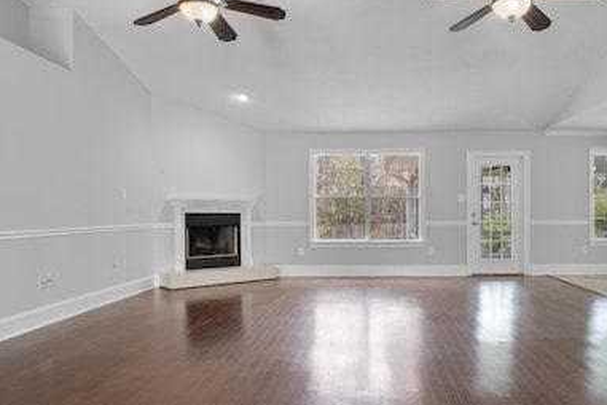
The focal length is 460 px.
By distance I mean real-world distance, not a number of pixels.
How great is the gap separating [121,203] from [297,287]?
252cm

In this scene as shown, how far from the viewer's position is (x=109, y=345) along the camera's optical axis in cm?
390

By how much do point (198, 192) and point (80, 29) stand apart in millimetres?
2717

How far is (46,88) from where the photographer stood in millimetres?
4833

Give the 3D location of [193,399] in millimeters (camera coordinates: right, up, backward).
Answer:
(-610, -1120, -2680)

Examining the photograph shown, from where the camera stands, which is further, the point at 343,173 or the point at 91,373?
the point at 343,173

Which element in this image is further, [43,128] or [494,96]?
[494,96]

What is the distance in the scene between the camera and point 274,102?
273 inches

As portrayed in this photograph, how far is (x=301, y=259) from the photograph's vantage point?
7.89m

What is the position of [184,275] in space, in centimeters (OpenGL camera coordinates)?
(-164, -103, -674)

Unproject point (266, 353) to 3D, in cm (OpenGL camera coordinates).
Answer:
(-26, -114, -350)

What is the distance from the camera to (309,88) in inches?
254

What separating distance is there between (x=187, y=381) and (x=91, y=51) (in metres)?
4.13

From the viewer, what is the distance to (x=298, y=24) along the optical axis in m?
5.15

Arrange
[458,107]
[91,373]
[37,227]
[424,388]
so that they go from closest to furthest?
[424,388] < [91,373] < [37,227] < [458,107]

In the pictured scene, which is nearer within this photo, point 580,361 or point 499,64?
point 580,361

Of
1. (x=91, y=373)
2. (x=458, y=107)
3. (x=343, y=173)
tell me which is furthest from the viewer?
(x=343, y=173)

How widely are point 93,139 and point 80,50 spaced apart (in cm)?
95

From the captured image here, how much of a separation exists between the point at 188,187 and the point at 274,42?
9.06 feet

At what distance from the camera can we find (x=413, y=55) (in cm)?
552

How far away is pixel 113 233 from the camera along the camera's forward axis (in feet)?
19.4

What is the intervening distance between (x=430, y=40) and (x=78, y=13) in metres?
3.83

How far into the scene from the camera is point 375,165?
312 inches
